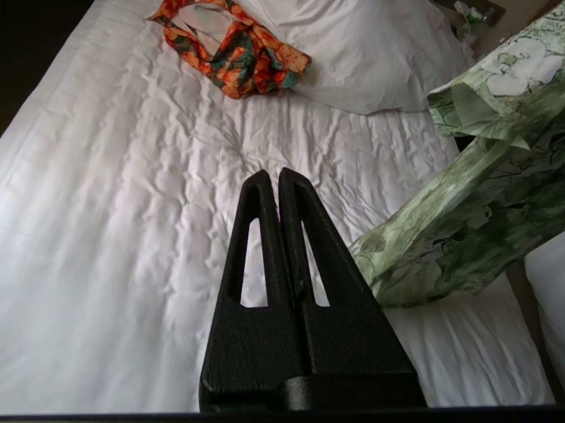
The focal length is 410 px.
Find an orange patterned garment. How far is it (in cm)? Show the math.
Position in the image: (238, 51)
Endpoints: (203, 74), (250, 15)
Size in the image = sqrt((250 - 203)^2 + (74 - 15)^2) = 75 px
Physical size ≈ 19.9 cm
Depth = focal length * physical size / size in the image = 410 * 19.9 / 75 = 108.8 cm
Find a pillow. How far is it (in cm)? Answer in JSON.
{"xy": [370, 39], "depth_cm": 108.9}
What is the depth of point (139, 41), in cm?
104.6
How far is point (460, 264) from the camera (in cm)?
63.9
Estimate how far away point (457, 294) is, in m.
0.864
